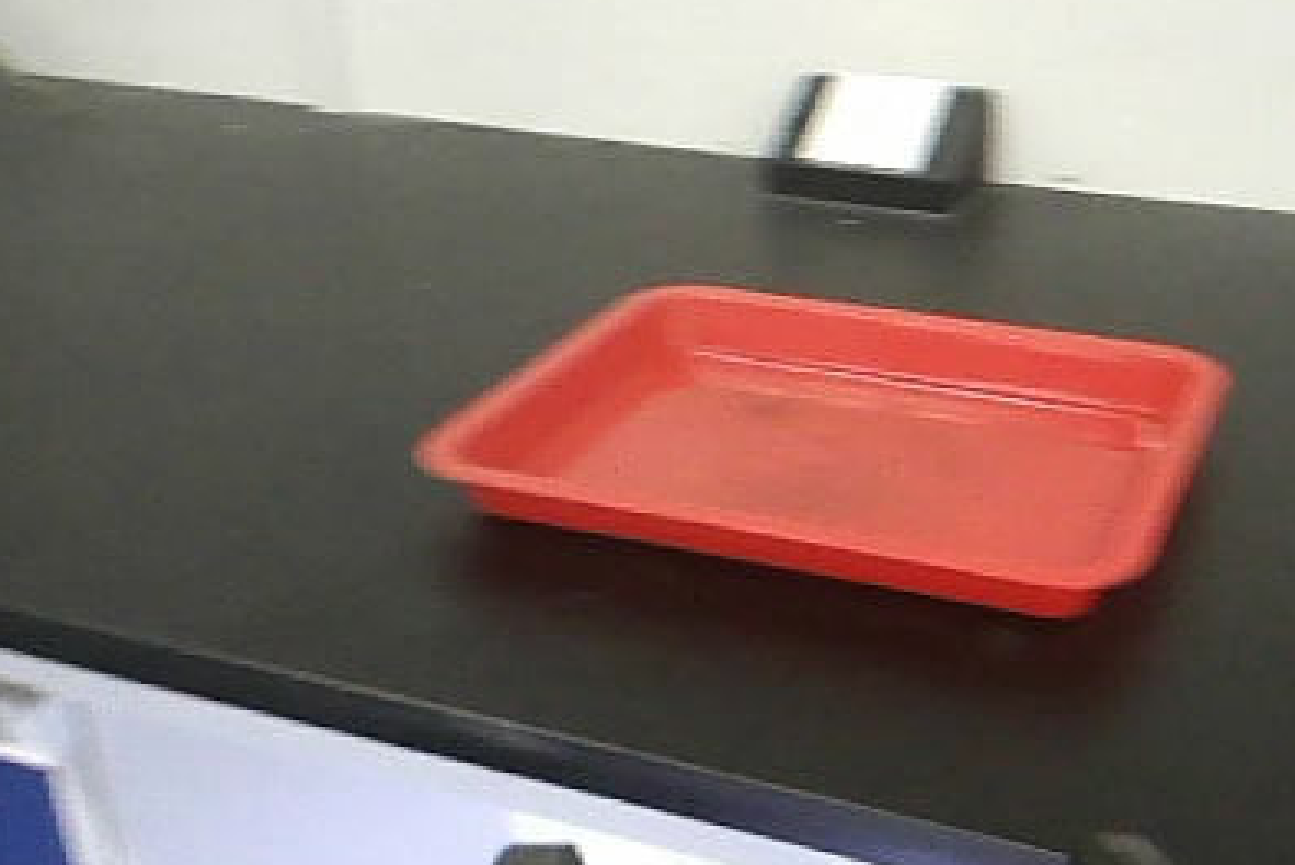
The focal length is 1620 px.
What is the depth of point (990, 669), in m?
0.639
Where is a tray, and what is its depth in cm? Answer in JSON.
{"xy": [944, 458], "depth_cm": 80.0}
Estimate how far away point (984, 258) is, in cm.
106.9
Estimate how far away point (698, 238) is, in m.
1.104
